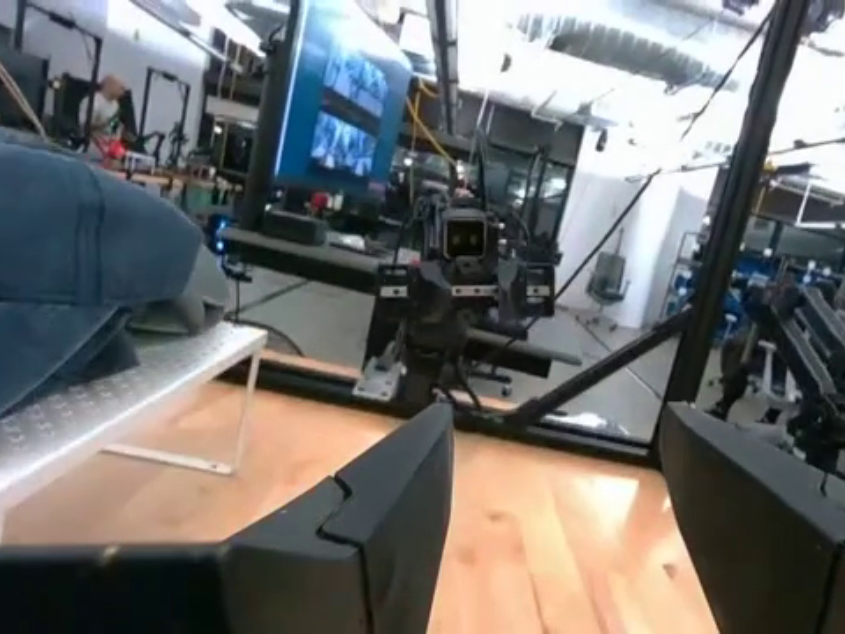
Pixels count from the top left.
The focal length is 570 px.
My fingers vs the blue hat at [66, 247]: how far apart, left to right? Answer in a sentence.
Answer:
I need to move sideways to line up with the blue hat at [66, 247], and the move is 211 millimetres to the left.
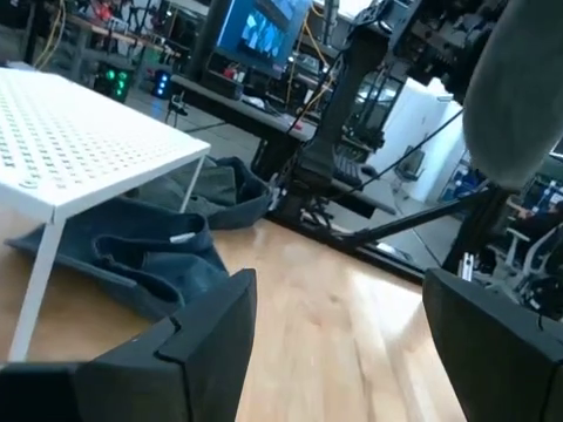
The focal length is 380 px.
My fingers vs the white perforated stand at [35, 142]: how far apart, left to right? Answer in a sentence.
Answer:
I need to move sideways to line up with the white perforated stand at [35, 142], and the move is 208 millimetres to the left.
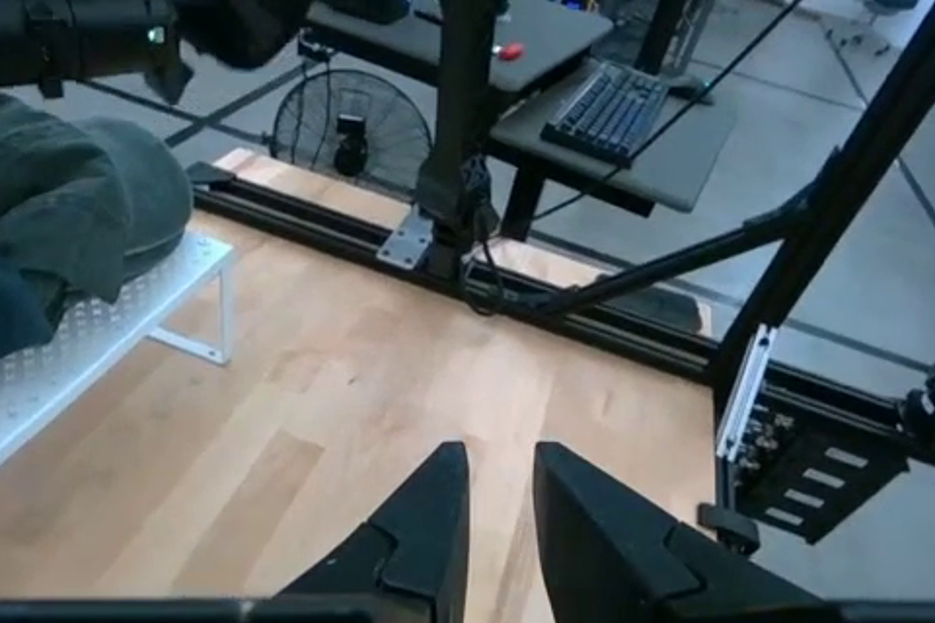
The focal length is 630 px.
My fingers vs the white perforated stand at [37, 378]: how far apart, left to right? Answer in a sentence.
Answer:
I need to move sideways to line up with the white perforated stand at [37, 378], and the move is 276 millimetres to the left.
